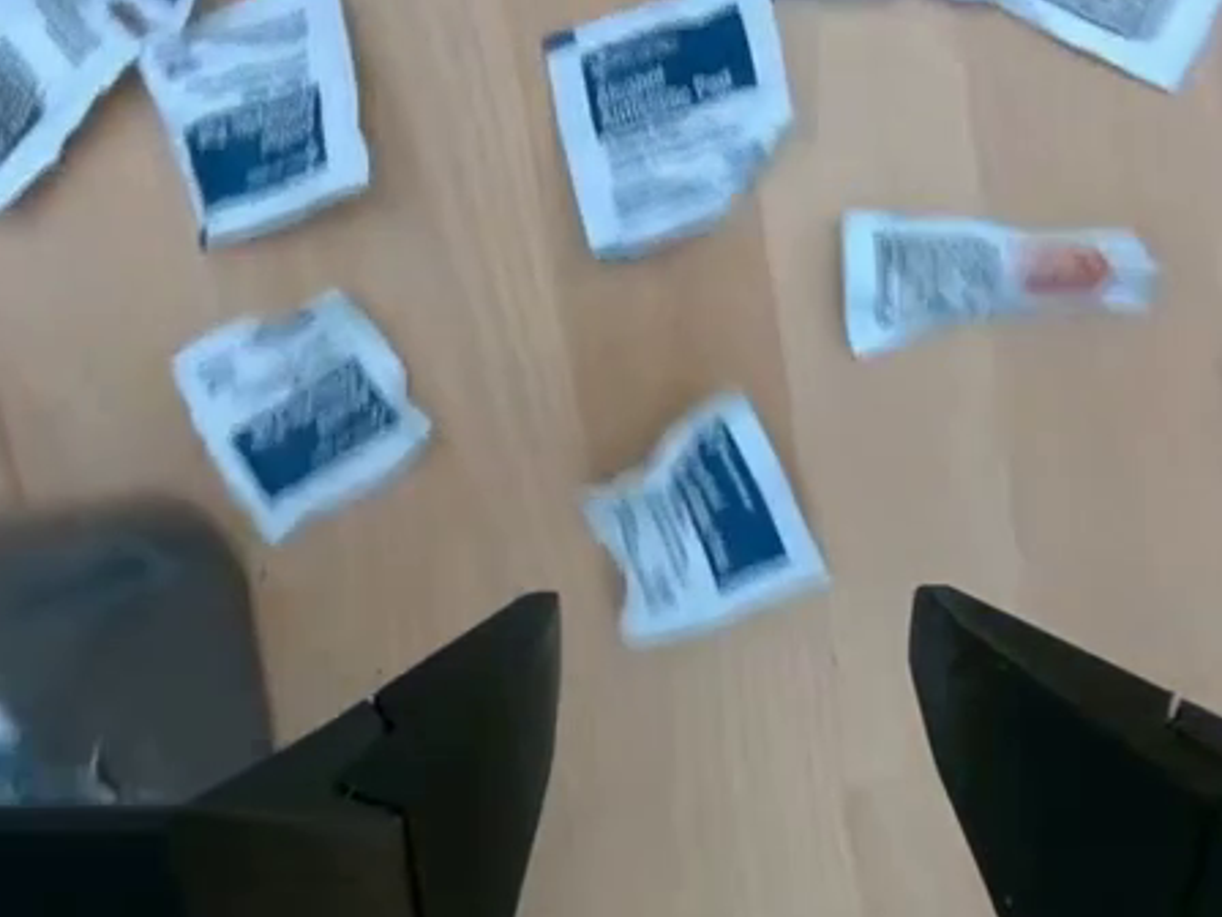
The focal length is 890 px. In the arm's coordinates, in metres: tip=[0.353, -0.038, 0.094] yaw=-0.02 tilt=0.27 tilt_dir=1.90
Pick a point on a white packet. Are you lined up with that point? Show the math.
White packet: at (694, 517)
Spot straight below the gripper: (729, 512)
Offset right in the picture ≈ -0.008 m
Offset up in the picture ≈ -0.001 m
Picture right, in the arm's axes = (cos(yaw), sin(yaw)) = (cos(-0.02), sin(-0.02)) = (1.000, -0.020)
Picture up, in the arm's axes = (-sin(yaw), cos(yaw)) = (0.020, 1.000)
Move = offset right · picture right + offset up · picture up = -0.008 · (1.000, -0.020) + (-0.001) · (0.020, 1.000) = (-0.008, -0.001) m
Target = tip + move = (0.353, -0.038) + (-0.008, -0.001) = (0.345, -0.039) m
Distance to move = √((-0.008)² + (-0.001)²) = 0.008 m
Lined up (within 0.02 m)? 0.008 < 0.02, so yes
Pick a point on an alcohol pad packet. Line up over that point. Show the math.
Alcohol pad packet: at (664, 72)
Spot straight below the gripper: (729, 512)
Offset right in the picture ≈ -0.016 m
Offset up in the picture ≈ 0.095 m
Picture right, in the arm's axes = (cos(yaw), sin(yaw)) = (cos(-0.02), sin(-0.02)) = (1.000, -0.020)
Picture up, in the arm's axes = (-sin(yaw), cos(yaw)) = (0.020, 1.000)
Move = offset right · picture right + offset up · picture up = -0.016 · (1.000, -0.020) + 0.095 · (0.020, 1.000) = (-0.014, 0.095) m
Target = tip + move = (0.353, -0.038) + (-0.014, 0.095) = (0.339, 0.057) m
Distance to move = √((-0.014)² + 0.095²) = 0.096 m
Already lined up (within 0.02 m)? 0.096 ≥ 0.02, so no
